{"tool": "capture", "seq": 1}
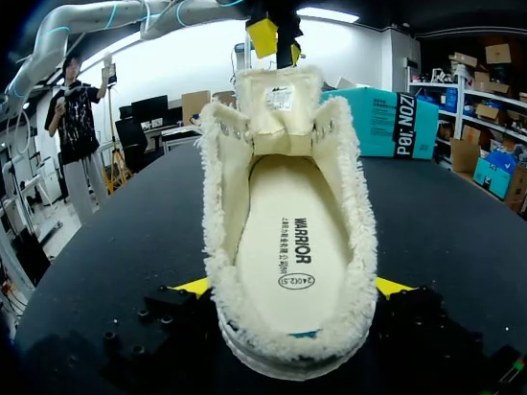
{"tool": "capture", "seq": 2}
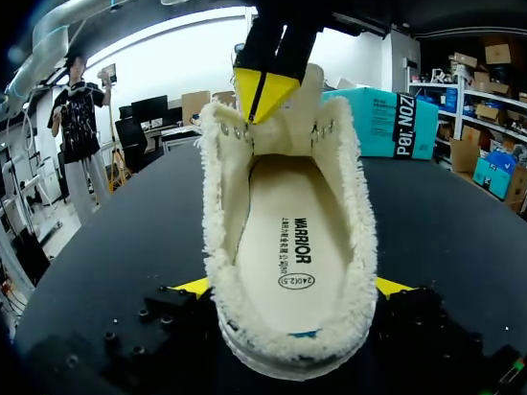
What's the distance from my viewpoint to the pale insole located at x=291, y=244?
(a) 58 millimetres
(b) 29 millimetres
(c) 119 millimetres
c
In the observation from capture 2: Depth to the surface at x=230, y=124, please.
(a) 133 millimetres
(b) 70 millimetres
a
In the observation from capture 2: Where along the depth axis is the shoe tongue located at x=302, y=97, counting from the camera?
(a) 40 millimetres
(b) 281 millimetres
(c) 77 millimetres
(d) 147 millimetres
d
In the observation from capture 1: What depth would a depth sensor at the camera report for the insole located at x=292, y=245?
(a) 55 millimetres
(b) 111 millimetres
b
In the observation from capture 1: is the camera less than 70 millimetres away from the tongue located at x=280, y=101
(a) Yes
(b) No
b
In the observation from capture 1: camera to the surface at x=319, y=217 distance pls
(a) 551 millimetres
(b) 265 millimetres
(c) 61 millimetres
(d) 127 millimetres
d
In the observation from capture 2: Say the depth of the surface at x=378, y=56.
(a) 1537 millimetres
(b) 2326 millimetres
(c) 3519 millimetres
b
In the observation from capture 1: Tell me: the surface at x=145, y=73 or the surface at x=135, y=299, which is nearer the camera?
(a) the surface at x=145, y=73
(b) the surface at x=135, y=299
b
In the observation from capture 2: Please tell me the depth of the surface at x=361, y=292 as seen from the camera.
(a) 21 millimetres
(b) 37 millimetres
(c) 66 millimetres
c
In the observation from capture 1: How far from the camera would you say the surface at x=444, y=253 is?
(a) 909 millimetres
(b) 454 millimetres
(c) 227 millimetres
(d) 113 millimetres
d
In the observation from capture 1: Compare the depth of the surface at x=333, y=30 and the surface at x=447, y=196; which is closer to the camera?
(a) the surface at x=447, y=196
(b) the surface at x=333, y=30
a
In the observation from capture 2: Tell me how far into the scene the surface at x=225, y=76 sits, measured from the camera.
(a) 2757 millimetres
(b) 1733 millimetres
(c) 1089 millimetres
a
